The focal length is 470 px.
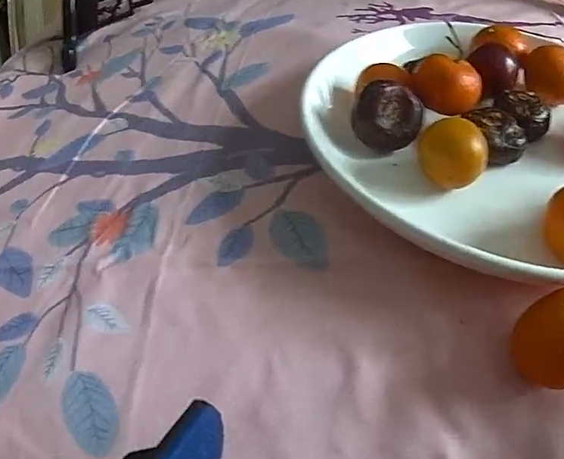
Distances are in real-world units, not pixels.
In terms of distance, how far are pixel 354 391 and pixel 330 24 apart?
0.34 metres

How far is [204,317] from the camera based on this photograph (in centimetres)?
20.5

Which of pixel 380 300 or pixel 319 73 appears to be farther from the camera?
pixel 319 73

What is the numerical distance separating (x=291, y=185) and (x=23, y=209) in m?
0.18

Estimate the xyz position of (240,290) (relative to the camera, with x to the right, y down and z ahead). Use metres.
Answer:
(-0.019, 0.027, 0.212)

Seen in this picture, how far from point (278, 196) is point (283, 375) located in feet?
0.34

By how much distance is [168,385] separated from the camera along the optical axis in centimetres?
18.3

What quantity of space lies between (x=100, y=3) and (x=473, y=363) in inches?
20.86

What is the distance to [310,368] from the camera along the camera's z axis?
182 millimetres

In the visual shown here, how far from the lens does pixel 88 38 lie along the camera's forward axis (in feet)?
1.57

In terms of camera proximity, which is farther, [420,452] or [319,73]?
[319,73]

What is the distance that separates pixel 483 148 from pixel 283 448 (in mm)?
168

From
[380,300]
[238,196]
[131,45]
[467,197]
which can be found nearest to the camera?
[380,300]

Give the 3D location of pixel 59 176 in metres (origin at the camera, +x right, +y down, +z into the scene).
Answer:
(-0.159, -0.038, 0.300)

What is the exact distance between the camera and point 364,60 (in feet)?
0.99

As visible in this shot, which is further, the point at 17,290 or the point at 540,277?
the point at 17,290

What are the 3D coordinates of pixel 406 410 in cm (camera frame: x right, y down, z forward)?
(4.5, 6.9, 16.3)

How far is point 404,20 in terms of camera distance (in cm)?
40.4

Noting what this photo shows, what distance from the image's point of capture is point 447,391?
165 millimetres

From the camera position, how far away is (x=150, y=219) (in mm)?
254

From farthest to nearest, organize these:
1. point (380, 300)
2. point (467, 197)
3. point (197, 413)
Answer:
point (467, 197) > point (380, 300) > point (197, 413)

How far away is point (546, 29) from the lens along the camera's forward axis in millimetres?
396

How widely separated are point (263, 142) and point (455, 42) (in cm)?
17.1
